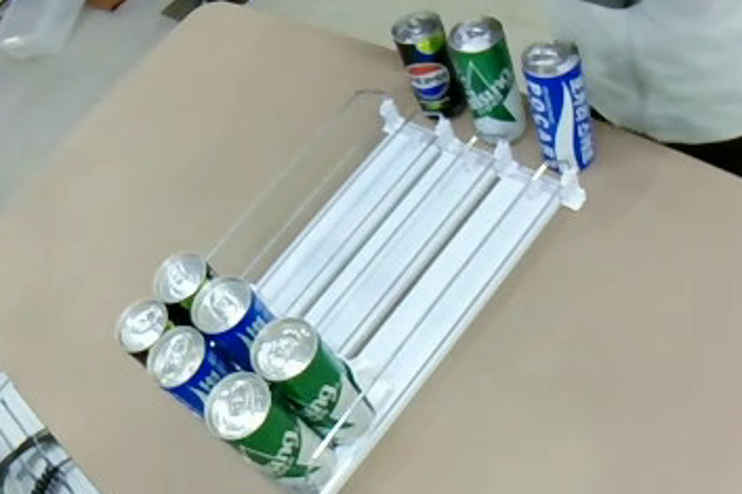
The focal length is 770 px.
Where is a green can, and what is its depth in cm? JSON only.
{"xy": [244, 417], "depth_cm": 52.6}
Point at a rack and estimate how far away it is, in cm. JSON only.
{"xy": [419, 234], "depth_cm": 72.8}
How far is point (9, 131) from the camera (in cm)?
282.4
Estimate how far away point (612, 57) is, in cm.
83.5
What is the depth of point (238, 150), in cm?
89.3
